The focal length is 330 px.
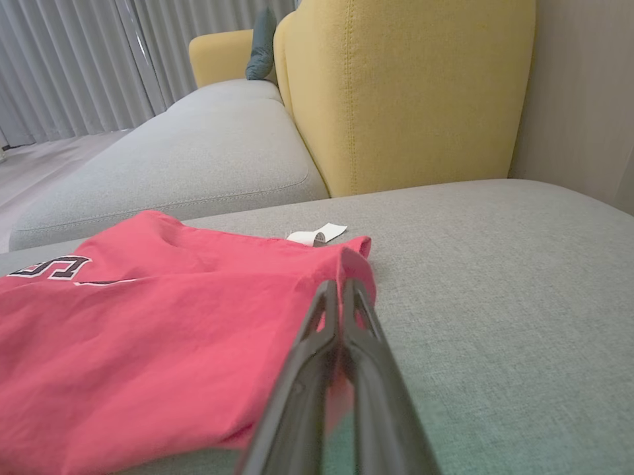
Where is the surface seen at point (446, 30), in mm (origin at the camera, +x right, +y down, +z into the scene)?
(170, -271, 433)

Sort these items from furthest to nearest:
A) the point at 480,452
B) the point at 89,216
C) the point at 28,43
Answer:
the point at 28,43 > the point at 89,216 > the point at 480,452

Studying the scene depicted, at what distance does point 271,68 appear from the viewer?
2199mm

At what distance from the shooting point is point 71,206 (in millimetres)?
566

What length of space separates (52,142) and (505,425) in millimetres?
4215

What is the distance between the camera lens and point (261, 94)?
157.3cm

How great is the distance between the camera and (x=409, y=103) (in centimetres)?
47.0

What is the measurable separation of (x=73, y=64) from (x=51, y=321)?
13.020 feet

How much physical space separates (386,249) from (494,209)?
14.4cm

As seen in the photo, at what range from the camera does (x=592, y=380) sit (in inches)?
6.01

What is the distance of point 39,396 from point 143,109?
3.860 meters

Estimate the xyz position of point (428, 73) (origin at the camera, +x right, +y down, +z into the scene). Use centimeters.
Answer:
(15.4, -22.5, 45.4)

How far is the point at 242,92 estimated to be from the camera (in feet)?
5.680

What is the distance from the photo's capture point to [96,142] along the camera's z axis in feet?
9.810

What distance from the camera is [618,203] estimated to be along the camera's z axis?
406 mm

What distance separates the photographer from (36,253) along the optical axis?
36.4 cm

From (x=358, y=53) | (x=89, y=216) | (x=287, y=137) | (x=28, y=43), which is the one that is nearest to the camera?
(x=358, y=53)

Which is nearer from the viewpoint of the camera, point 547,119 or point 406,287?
point 406,287

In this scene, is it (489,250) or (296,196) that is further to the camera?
(296,196)

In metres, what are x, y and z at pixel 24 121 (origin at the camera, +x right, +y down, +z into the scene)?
(-2.803, -1.117, 3.273)

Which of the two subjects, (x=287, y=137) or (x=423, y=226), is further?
(x=287, y=137)

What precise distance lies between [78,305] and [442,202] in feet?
1.092

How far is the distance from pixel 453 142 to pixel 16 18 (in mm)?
4069
